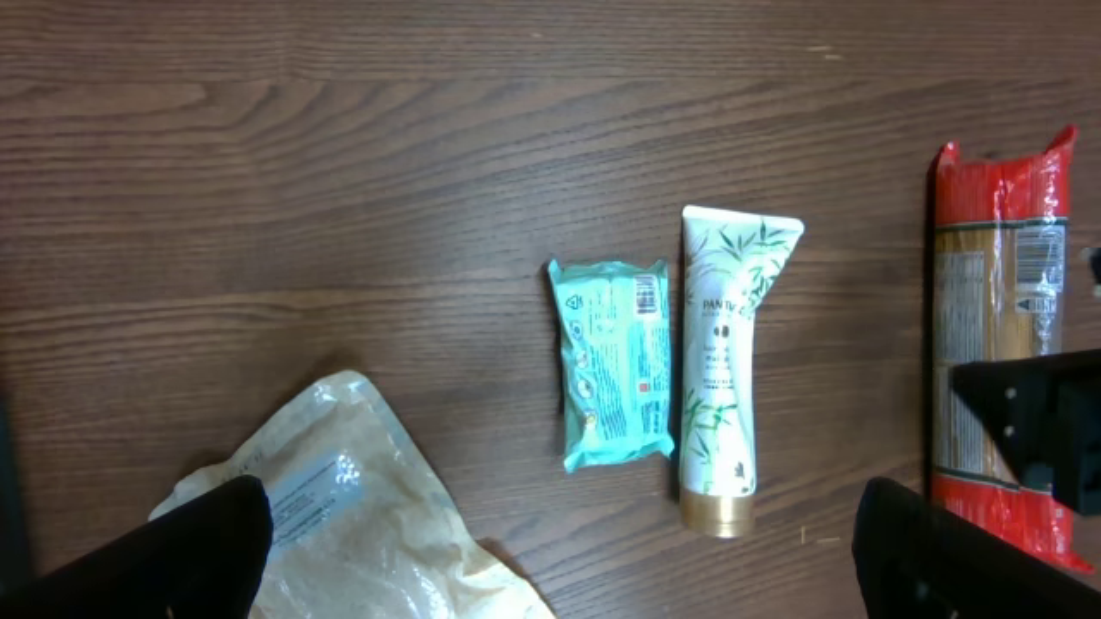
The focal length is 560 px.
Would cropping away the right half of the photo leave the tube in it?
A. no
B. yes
A
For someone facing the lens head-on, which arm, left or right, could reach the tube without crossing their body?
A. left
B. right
A
